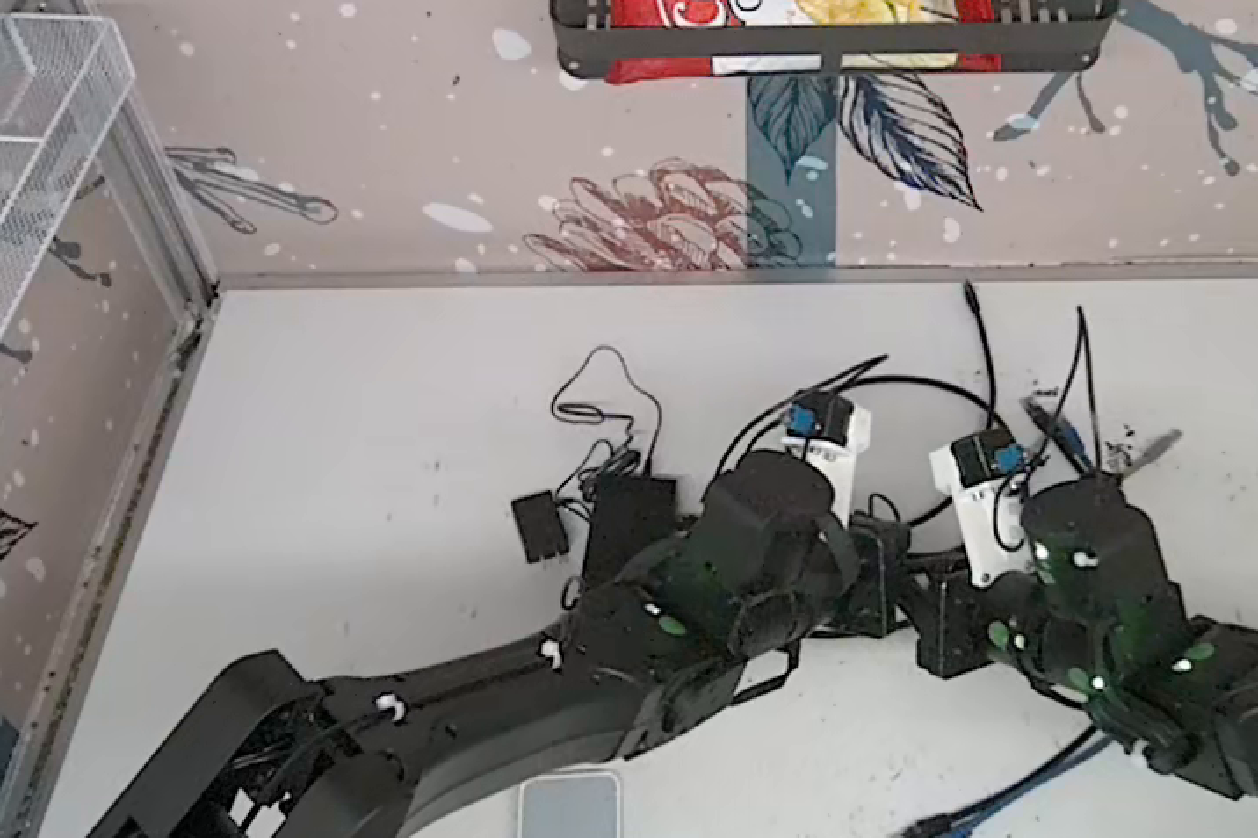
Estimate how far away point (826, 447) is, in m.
0.78
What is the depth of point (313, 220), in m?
1.25
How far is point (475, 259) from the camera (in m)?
1.28
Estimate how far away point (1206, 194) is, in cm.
123.8
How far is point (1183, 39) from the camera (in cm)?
111.1
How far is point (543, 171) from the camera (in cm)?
121.8
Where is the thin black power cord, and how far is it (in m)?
(607, 345), 1.143 m
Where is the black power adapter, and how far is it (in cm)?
(538, 515), 105.7 cm
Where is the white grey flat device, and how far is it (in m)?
(570, 831), 0.872 m
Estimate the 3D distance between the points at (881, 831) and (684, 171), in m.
0.63
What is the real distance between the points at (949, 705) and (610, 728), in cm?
41.3
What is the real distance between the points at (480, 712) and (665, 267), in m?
0.79
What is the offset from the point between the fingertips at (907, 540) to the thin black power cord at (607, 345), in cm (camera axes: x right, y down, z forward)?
-23.2, -14.1, 27.6
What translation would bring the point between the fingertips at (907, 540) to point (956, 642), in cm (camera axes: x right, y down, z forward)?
1.8, 5.1, -8.9
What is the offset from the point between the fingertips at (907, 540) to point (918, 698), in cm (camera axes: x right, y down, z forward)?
2.0, 13.0, 9.0
